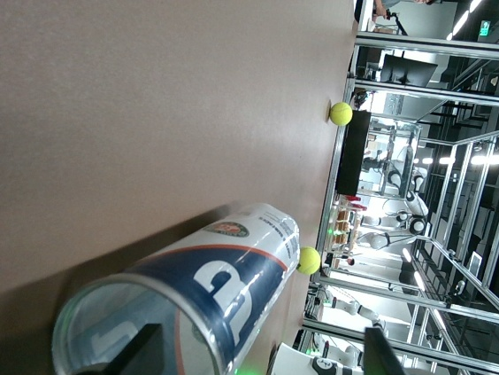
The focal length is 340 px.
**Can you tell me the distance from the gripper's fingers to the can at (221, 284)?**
3.7 cm away.

